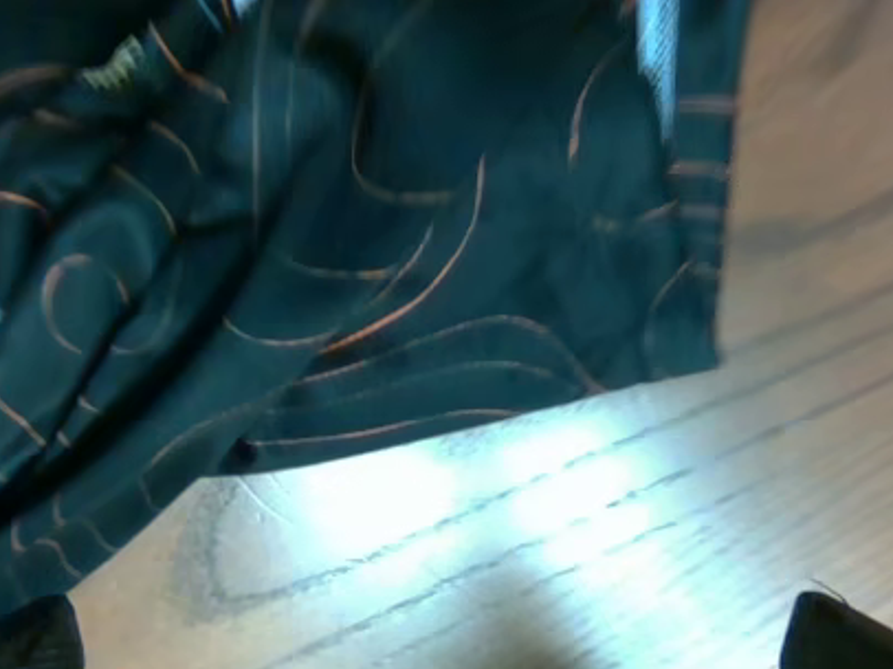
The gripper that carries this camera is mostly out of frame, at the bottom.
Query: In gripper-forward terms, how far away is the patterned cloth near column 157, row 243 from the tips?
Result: About 7.9 centimetres
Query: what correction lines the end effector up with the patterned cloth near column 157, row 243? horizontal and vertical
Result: Left: 5.8 centimetres, up: 3.7 centimetres
